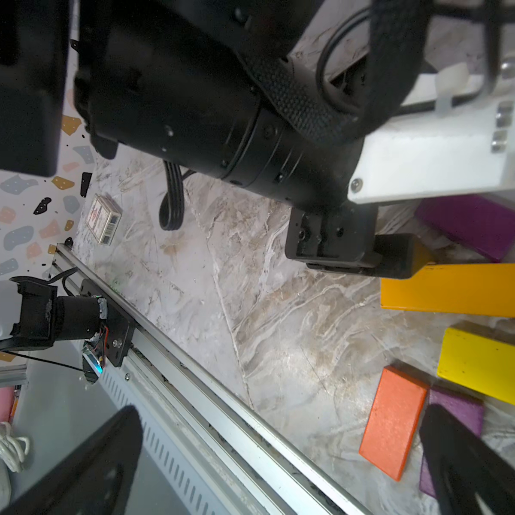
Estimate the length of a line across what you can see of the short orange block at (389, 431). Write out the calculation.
Real size ≈ 6.2 cm
Opposite edges: (379, 468), (406, 375)
Apparent size = √((406 − 379)² + (468 − 375)²) = 97 px
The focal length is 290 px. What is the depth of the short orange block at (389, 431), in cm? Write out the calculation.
Depth = focal length × real size ÷ apparent size = 290 × 6.2 ÷ 97 = 18.5 cm
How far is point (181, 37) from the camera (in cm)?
8.8
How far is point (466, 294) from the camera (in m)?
0.18
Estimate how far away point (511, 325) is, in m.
0.18
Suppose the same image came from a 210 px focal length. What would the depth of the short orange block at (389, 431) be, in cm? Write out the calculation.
Depth = focal length × real size ÷ apparent size = 210 × 6.2 ÷ 97 = 13.4 cm
